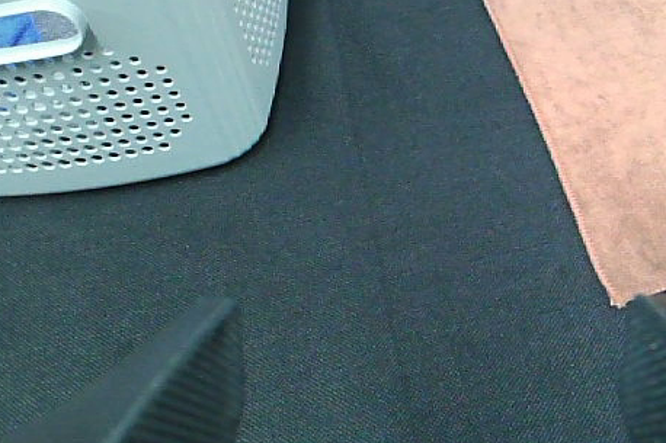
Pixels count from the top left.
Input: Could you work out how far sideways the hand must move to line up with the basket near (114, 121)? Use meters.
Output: Left 0.181 m.
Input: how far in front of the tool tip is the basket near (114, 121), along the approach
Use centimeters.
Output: 30.6 cm.
